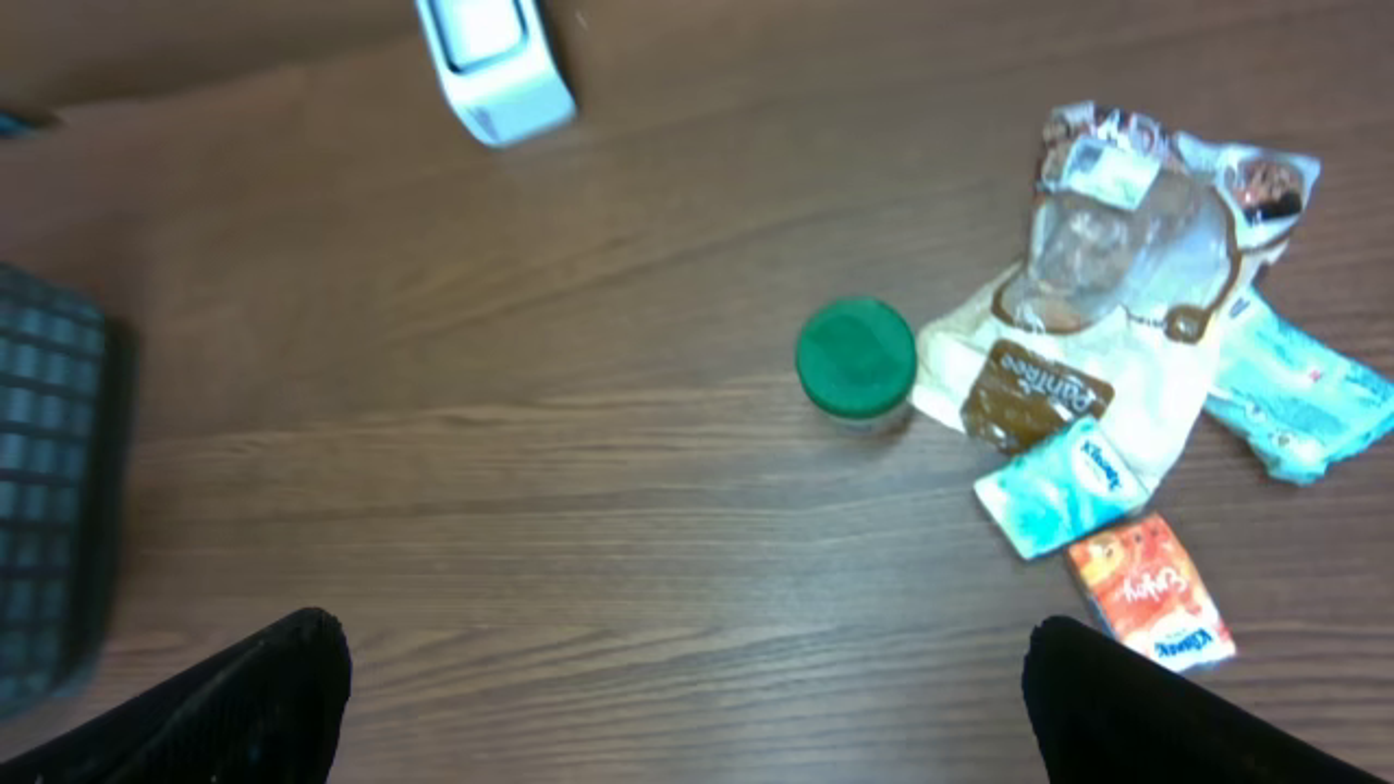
Input: In the real world, how wide is the green lid?
Output: 6.3 centimeters
Input: Estimate how far from the lens the green lid is.
Output: 38.2 centimeters
